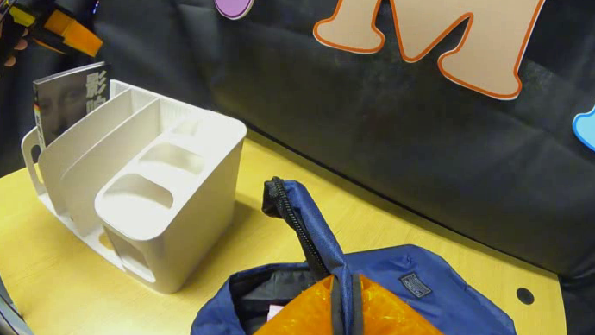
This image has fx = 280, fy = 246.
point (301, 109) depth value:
22.6 inches
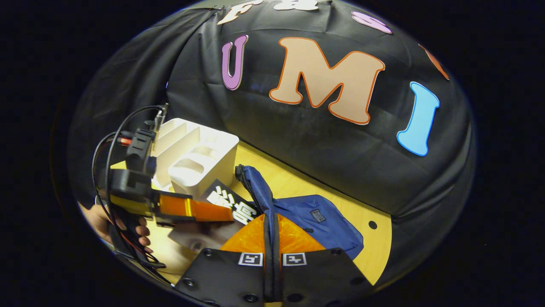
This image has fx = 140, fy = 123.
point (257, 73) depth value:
17.3 inches
